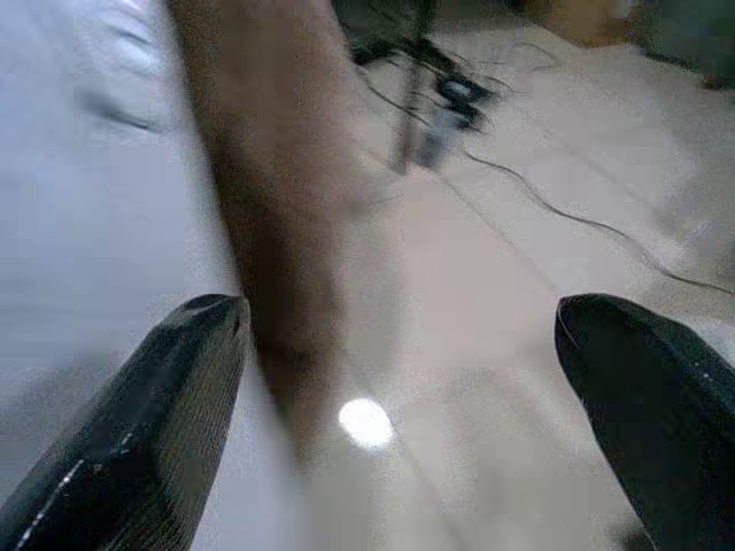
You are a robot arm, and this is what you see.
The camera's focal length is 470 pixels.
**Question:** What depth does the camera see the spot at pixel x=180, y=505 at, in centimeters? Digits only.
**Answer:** 6.7

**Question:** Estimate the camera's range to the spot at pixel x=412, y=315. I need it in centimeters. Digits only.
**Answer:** 95.4

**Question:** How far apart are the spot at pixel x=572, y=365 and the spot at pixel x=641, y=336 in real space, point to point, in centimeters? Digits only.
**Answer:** 2.2

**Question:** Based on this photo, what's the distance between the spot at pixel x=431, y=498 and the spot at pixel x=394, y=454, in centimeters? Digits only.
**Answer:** 8.8

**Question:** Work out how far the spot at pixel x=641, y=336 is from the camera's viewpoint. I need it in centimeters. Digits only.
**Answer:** 7.7

